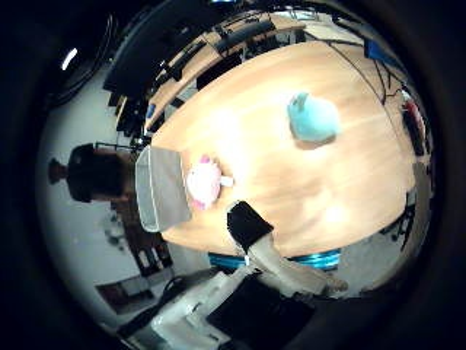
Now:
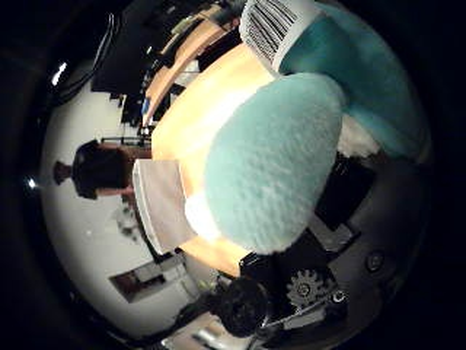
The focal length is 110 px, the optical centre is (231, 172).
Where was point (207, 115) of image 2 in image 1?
[207, 116]
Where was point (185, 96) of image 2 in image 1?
[189, 104]
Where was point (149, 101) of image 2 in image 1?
[153, 107]
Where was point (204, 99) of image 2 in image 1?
[205, 106]
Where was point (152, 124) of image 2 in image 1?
[146, 135]
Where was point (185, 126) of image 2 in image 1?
[188, 125]
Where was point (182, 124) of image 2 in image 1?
[185, 124]
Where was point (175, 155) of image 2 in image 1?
[177, 149]
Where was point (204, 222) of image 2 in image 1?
[204, 181]
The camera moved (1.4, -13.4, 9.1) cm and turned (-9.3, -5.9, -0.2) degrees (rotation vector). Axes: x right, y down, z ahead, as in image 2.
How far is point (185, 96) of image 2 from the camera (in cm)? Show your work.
Match in image 1: (189, 104)
Lens distortion: too large to triangulate
Estimated depth ≈ 37.3 cm
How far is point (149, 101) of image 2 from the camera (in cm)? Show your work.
Match in image 1: (153, 107)
Lens distortion: too large to triangulate
Estimated depth ≈ 50.4 cm
